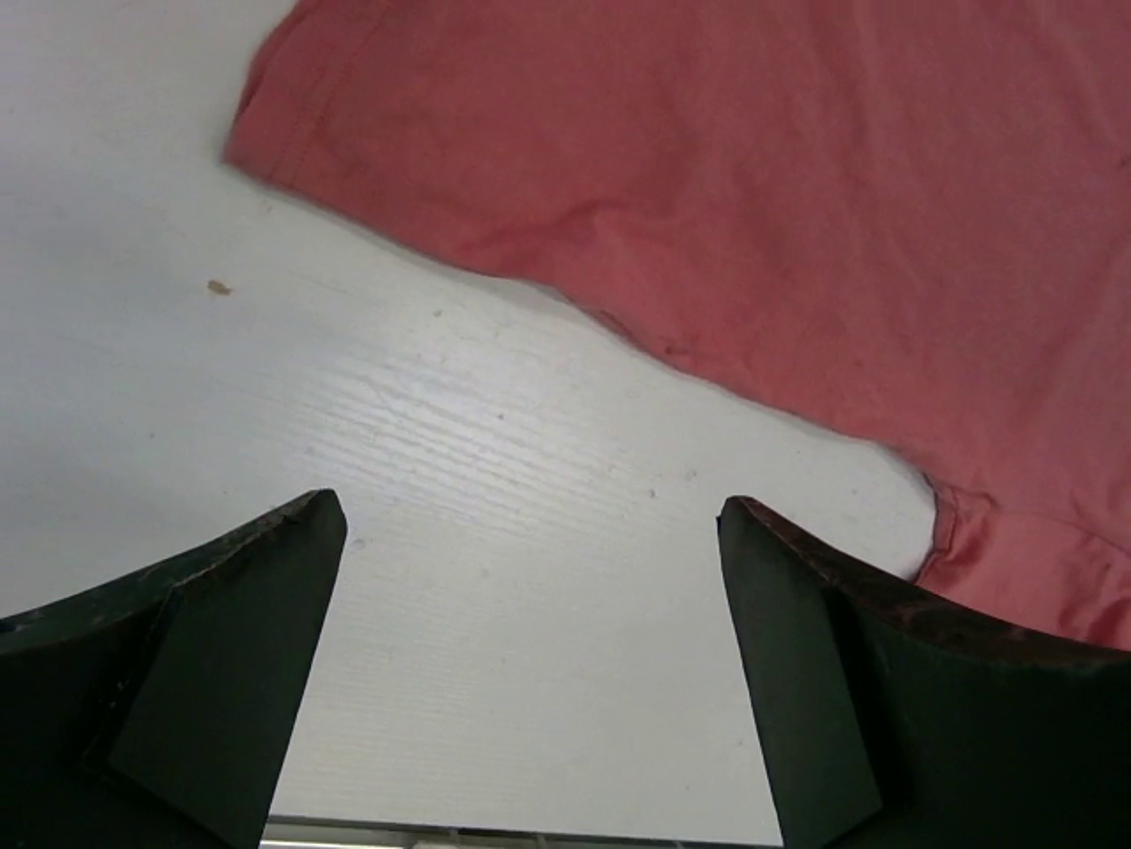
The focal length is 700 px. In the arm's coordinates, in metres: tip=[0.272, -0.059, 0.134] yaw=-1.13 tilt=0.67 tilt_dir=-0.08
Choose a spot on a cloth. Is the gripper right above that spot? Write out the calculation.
Cloth: pixel (850, 211)
Going straight down, the gripper lands at: (419, 383)
Gap right in the image ~ 0.182 m
Gap up in the image ~ 0.061 m
Image right, in the arm's axes = (cos(yaw), sin(yaw)) = (cos(-1.13), sin(-1.13)) = (0.427, -0.904)
Image up, in the arm's axes = (-sin(yaw), cos(yaw)) = (0.904, 0.427)
Move = gap right * image right + gap up * image up = 0.182 * (0.427, -0.904) + 0.061 * (0.904, 0.427) = (0.133, -0.138) m
Target = tip + move = (0.272, -0.059) + (0.133, -0.138) = (0.405, -0.197) m
Distance to move = sqrt(0.133**2 + (-0.138)**2) = 0.192 m
Lined up (within 0.02 m)? 0.192 >= 0.02, so no
